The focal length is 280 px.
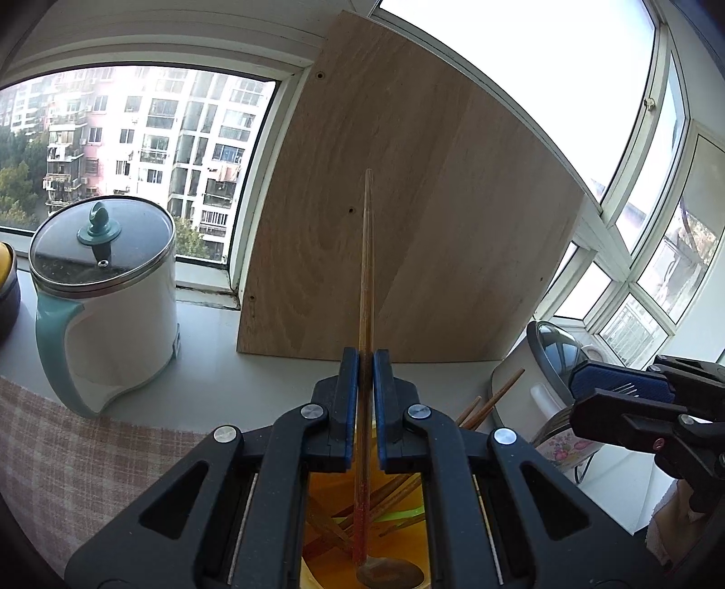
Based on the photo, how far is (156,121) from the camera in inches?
9.55

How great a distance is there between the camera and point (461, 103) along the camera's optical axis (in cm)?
26.0

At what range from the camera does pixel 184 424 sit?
0.717 feet

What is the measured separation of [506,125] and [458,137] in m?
0.087

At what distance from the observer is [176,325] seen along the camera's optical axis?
0.272 meters

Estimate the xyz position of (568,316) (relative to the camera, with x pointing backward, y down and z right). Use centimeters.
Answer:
(-107.0, 14.2, 97.8)

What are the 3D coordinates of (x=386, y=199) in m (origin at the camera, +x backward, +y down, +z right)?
(-0.294, -0.094, 0.025)

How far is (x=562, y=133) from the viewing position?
1.445ft

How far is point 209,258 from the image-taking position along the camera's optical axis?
39.4 cm

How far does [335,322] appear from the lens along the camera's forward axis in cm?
35.4

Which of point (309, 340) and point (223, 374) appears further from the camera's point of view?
point (309, 340)

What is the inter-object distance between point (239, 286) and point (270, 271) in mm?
131

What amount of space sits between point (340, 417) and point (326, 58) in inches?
11.14

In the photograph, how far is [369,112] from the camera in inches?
9.45

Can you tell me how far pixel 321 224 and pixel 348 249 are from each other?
0.141ft

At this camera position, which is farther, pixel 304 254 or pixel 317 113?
pixel 304 254

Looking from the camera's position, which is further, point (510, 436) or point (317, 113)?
point (317, 113)

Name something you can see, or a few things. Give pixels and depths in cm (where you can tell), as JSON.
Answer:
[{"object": "white electric kettle", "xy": [109, 299]}, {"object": "wooden board", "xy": [408, 236], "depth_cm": 32.7}, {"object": "checked cloth", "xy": [68, 462]}, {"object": "long wooden spoon", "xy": [366, 272]}]
